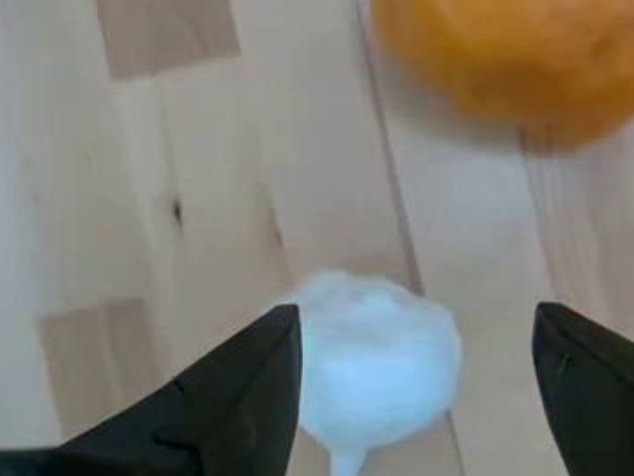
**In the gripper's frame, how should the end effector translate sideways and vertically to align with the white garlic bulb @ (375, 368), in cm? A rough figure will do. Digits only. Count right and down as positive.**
-1, 3

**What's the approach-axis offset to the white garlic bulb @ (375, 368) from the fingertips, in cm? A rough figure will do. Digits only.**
3

